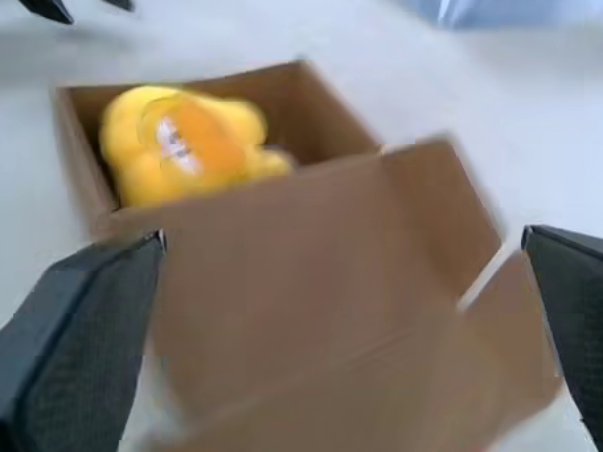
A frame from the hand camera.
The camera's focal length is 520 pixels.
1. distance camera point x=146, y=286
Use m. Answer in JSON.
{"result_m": 0.10}
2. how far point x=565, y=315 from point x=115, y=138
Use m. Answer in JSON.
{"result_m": 0.23}
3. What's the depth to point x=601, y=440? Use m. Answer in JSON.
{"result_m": 0.08}
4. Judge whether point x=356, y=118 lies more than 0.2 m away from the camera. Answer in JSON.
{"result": true}
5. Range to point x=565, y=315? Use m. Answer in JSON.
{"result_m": 0.09}
